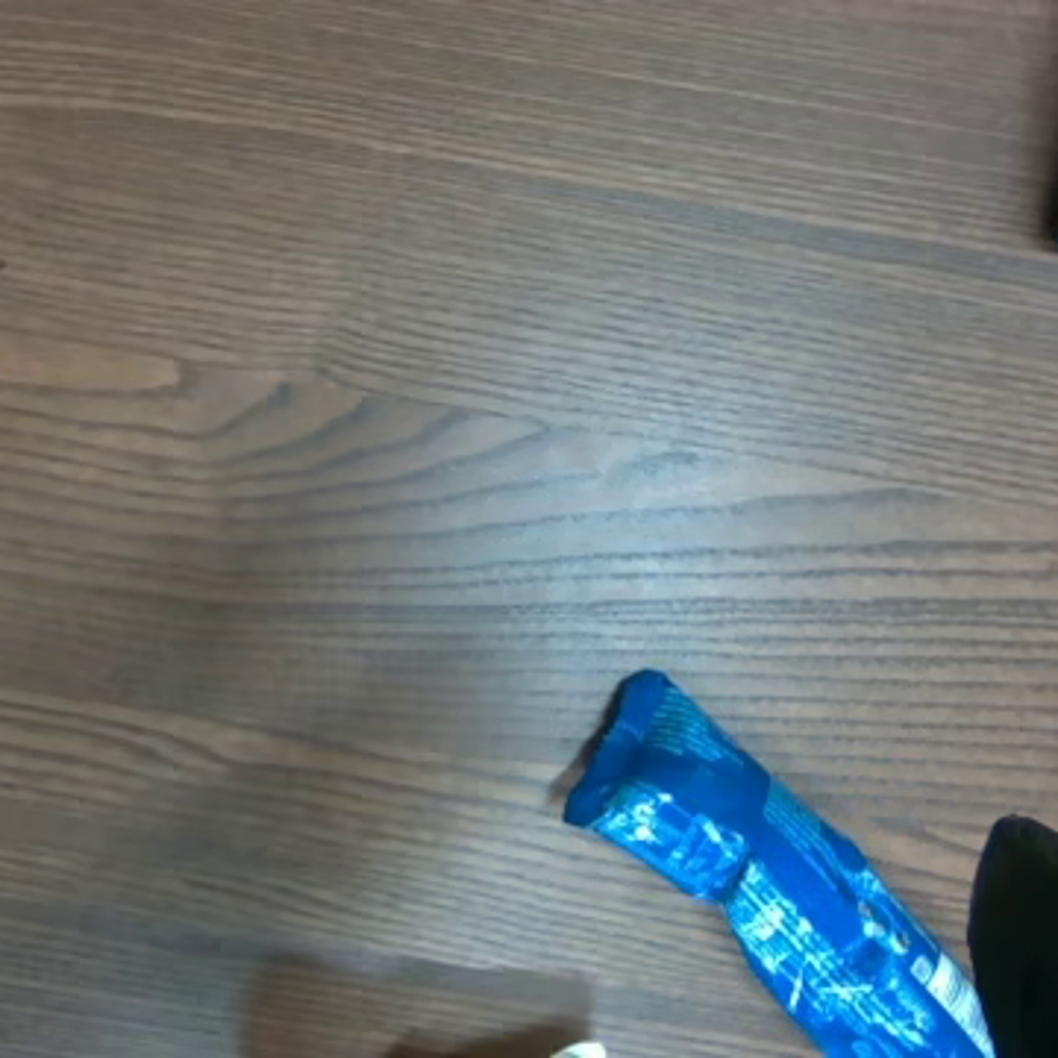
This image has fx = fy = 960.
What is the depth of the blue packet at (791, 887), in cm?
32.0
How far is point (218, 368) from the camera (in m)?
0.34
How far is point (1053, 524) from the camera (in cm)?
35.0
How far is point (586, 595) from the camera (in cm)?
34.1
